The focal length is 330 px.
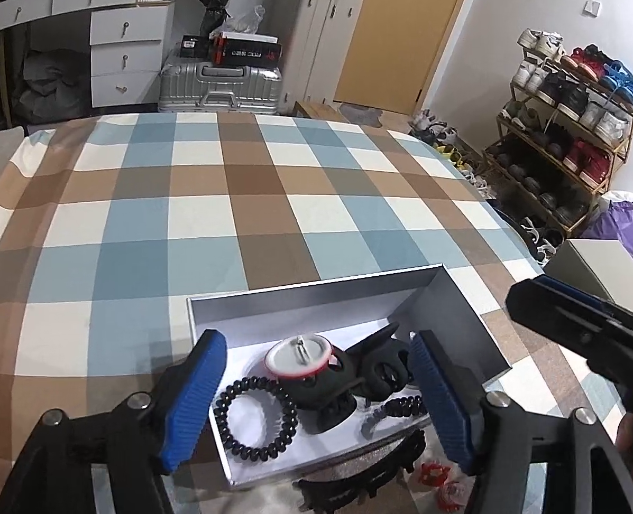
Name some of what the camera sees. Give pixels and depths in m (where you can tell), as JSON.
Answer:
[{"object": "grey open box", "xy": [318, 300], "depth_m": 0.205}, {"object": "checked tablecloth", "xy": [211, 188], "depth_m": 0.333}, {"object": "black hair clip", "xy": [363, 478], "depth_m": 0.161}, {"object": "black bead bracelet", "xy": [254, 419]}, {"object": "red-rimmed pin badge", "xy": [299, 358], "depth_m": 0.187}]

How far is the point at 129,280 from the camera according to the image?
227 millimetres

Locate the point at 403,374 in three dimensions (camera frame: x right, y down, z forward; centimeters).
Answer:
(5.6, 7.7, 19.8)

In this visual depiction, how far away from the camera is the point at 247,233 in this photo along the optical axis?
0.298 meters

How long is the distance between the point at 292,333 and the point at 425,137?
1.726 meters

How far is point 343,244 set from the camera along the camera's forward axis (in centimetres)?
32.1

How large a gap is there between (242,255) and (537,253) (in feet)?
3.971

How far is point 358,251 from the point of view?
31.9 centimetres

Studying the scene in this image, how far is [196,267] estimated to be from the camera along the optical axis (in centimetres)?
25.6

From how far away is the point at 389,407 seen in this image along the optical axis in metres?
0.200

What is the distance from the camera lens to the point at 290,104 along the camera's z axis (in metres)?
1.387

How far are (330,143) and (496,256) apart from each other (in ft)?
0.958

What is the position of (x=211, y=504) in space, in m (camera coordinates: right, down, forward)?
(-0.059, 0.140, 0.138)

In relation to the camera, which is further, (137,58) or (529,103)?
(529,103)

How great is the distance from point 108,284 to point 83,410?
0.339ft

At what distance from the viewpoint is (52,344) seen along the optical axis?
0.169m

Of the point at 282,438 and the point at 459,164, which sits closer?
the point at 282,438

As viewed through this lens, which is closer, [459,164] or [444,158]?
[444,158]
